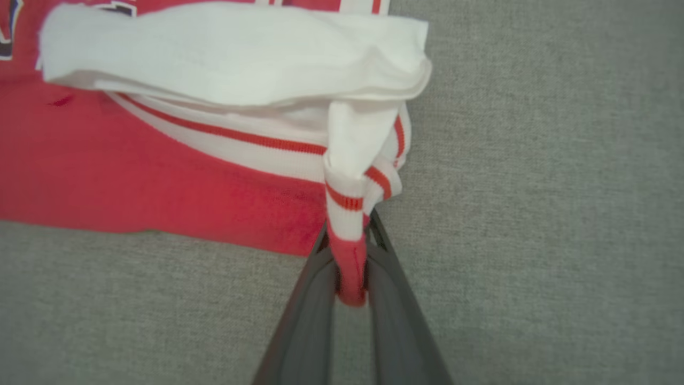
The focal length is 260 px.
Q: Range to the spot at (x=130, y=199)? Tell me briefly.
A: Approximately 107 millimetres.
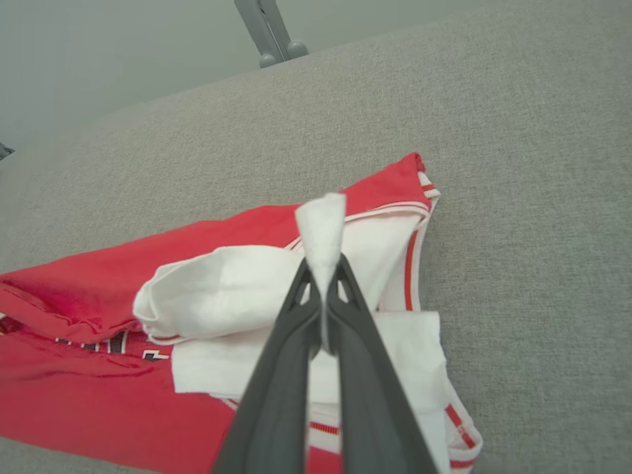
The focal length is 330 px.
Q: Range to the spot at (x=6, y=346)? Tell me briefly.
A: Approximately 251 millimetres.
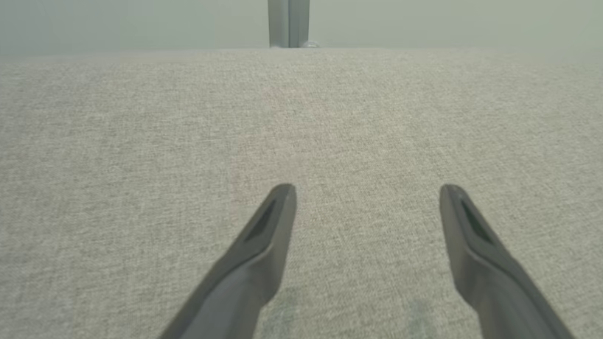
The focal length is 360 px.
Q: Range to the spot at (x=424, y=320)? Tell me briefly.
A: Approximately 122 millimetres.
